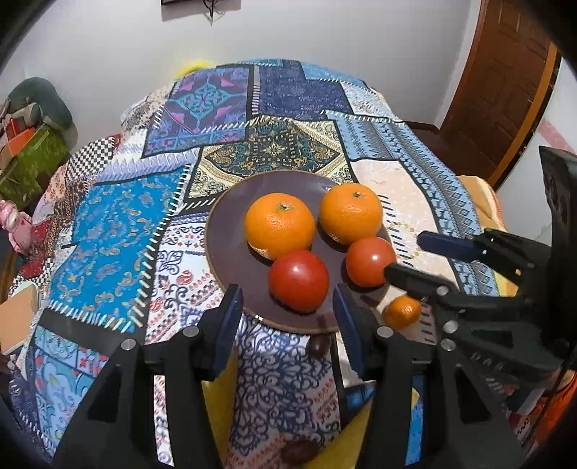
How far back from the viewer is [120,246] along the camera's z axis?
0.675ft

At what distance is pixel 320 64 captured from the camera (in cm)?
107.5

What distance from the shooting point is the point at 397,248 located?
236 mm

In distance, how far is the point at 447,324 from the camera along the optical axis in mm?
80

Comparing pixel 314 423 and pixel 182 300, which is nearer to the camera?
pixel 314 423

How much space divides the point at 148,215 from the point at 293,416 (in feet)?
0.914

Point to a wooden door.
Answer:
[505,90]

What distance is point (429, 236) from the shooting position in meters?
0.158

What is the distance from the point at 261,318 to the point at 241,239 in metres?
0.084

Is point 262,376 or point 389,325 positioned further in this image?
point 389,325

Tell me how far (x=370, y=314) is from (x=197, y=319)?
148mm

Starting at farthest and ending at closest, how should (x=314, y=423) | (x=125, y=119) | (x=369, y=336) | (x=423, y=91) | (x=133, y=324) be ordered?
(x=423, y=91), (x=125, y=119), (x=133, y=324), (x=314, y=423), (x=369, y=336)

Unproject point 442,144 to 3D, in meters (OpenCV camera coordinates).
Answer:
(1.471, -0.845, 1.635)

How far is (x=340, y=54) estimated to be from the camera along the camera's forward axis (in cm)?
103.4

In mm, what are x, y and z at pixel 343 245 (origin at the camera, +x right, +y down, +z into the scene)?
(57, 14, 229)

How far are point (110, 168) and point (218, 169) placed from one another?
230mm

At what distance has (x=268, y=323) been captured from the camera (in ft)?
0.512

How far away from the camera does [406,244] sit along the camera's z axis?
23.9 cm
